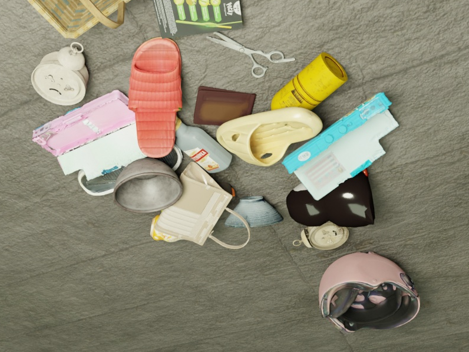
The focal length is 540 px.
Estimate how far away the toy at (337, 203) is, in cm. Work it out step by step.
Endpoints: (289, 213), (372, 195)
Real size ≈ 18.5 cm
Size in pixels = √((372 - 289)² + (213 - 195)²) = 85 px
Depth = focal length · real size / size in pixels = 540 · 18.5 / 85 = 117.5 cm
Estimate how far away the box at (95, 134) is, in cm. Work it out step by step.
Endpoints: (33, 141), (127, 98)
Real size ≈ 21.9 cm
Size in pixels = √((127 - 33)² + (141 - 98)²) = 103 px
Depth = focal length · real size / size in pixels = 540 · 21.9 / 103 = 114.8 cm
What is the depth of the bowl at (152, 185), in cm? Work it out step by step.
Endpoints: (114, 187), (183, 187)
Real size ≈ 14.4 cm
Size in pixels = 183 - 114 = 69 px
Depth = focal length · real size / size in pixels = 540 · 14.4 / 69 = 112.7 cm
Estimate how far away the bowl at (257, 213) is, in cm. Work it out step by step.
Endpoints: (225, 220), (282, 219)
Real size ≈ 13.2 cm
Size in pixels = √((282 - 225)² + (220 - 219)²) = 57 px
Depth = focal length · real size / size in pixels = 540 · 13.2 / 57 = 125.1 cm
